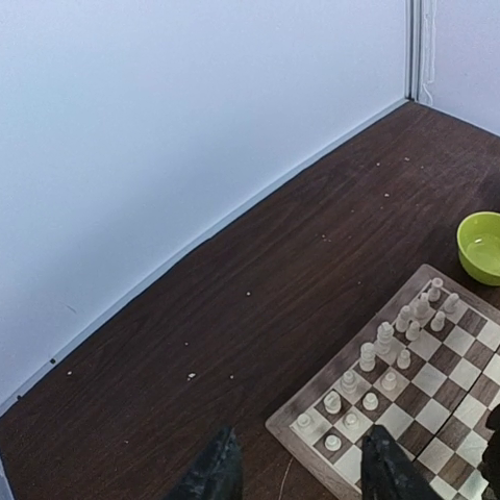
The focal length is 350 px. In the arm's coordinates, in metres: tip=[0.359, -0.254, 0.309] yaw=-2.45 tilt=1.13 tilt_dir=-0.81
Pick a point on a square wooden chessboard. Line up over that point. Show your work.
Square wooden chessboard: at (468, 369)
Spot straight below the gripper: (340, 487)
Gap right in the image: about 0.150 m
Gap up in the image: about 0.114 m
Image right, in the arm's axes = (cos(yaw), sin(yaw)) = (cos(-2.45), sin(-2.45)) = (-0.770, -0.638)
Image up, in the arm's axes = (-sin(yaw), cos(yaw)) = (0.638, -0.770)
Move = gap right * image right + gap up * image up = 0.150 * (-0.770, -0.638) + 0.114 * (0.638, -0.770) = (-0.043, -0.183) m
Target = tip + move = (0.359, -0.254) + (-0.043, -0.183) = (0.316, -0.437) m
Distance to move = sqrt((-0.043)^2 + (-0.183)^2) = 0.188 m
Lined up already (within 0.02 m)? 0.188 >= 0.02, so no
